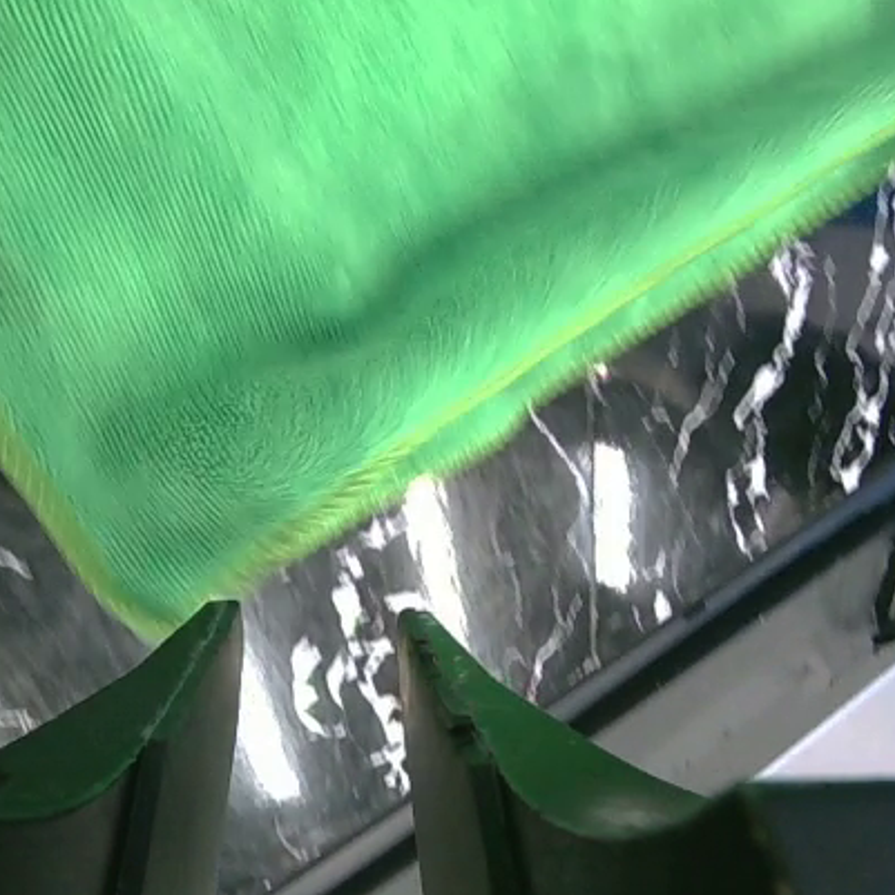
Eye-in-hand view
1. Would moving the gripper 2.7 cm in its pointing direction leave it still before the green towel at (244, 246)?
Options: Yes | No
Yes
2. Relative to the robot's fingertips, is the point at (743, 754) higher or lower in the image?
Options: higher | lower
lower
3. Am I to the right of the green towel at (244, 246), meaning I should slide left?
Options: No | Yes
Yes
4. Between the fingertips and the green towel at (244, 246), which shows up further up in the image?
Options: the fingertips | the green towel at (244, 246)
the green towel at (244, 246)
